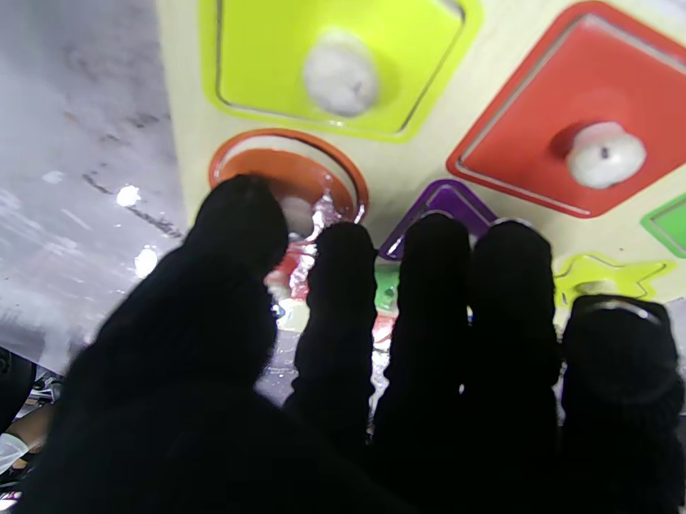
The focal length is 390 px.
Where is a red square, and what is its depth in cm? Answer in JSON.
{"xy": [606, 72], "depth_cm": 7.3}
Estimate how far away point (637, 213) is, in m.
0.106
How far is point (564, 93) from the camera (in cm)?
7.7
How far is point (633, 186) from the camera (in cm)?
9.8
